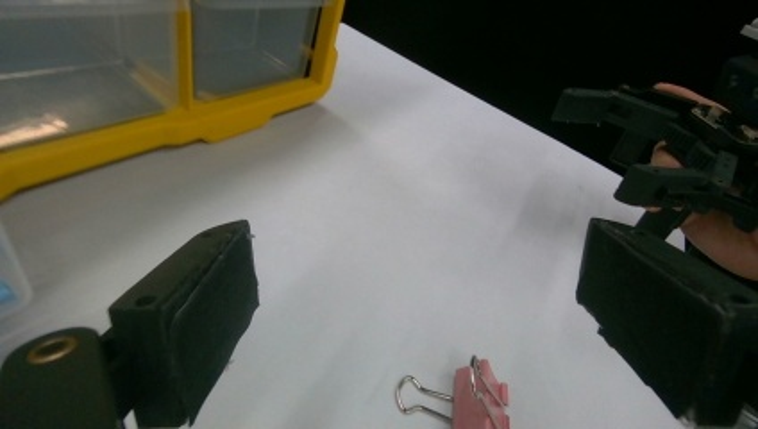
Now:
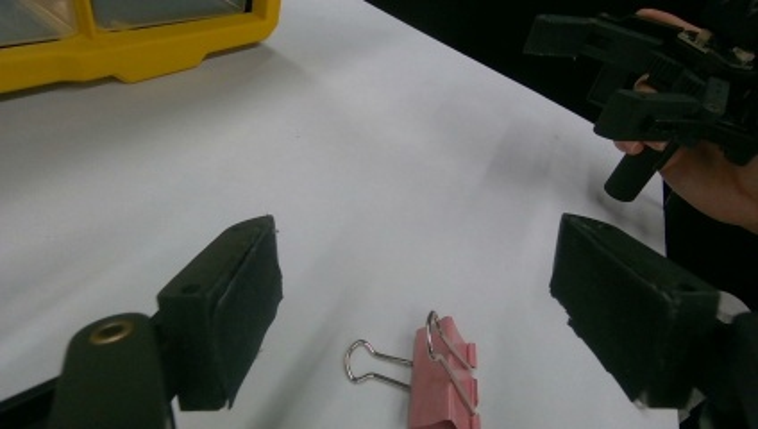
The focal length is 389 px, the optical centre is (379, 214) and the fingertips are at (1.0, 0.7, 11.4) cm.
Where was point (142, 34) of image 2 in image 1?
[225, 103]
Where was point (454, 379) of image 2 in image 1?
[491, 415]
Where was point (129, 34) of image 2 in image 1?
[216, 104]
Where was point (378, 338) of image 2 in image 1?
[422, 375]
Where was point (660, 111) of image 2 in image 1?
[672, 183]
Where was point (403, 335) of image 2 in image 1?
[443, 373]
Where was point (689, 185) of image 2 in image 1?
[708, 239]
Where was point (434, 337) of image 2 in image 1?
[476, 377]
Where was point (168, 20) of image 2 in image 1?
[245, 89]
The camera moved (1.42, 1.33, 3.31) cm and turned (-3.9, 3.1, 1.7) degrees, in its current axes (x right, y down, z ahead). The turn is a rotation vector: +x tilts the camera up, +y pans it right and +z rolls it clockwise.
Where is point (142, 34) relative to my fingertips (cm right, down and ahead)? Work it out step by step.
Same point in image 1: (225, 103)
Lens distortion: small
Corrected for the turn = (225, 103) rotated by (3.9, -3.1, -1.7) degrees = (193, 76)
Disparity in x = 193 - 142 = 51 px
Pixels from centre = 193 - 379 = -186 px
Depth = (focal length * move right - pixels from centre * move ahead) / disparity = (389 * 1.42 - (-186) * 3.31) / 51 = (552.38 - (-615.66)) / 51 = 1168.04 / 51 = 22.9 cm
Right of the camera ≈ -14.1 cm
Down from the camera ≈ -10.7 cm
Offset = (right, down, depth) - fingertips = (-14.1, -10.7, 22.9) - (1.0, 0.7, 11.4) = (-15.1, -11.4, 11.5) cm
Between the fingers? no
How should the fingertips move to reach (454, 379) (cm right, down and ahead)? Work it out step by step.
Same point in image 1: (491, 415)
Lens distortion: small
Corrected for the turn = (491, 415) rotated by (3.9, -3.1, -1.7) degrees = (471, 377)
Disparity in x = 471 - 454 = 17 px
Pixels from centre = 471 - 379 = 92 px
Depth = (focal length * move right - pixels from centre * move ahead) / disparity = (389 * 1.42 - 92 * 3.31) / 17 = (552.38 - 304.52) / 17 = 247.86 / 17 = 14.6 cm
Right of the camera = (x - centre x) * depth / focal length = (454 - 379) * 14.6 / 389 = 2.8 cm
Down from the camera = (y - centre y) * depth / focal length = (379 - 214) * 14.6 / 389 = 6.2 cm
Offset = (right, down, depth) - fingertips = (2.8, 6.2, 14.6) - (1.0, 0.7, 11.4) = (1.8, 5.5, 3.2) cm
Between the fingers? no
